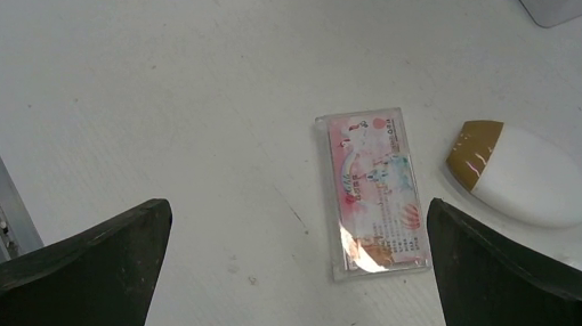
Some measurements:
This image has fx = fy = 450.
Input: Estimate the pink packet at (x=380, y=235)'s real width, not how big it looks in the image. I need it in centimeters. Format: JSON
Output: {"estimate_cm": 5.5}
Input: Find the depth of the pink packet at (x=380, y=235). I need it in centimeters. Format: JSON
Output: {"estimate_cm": 29.1}
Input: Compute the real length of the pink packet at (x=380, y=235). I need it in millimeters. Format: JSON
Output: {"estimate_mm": 112}
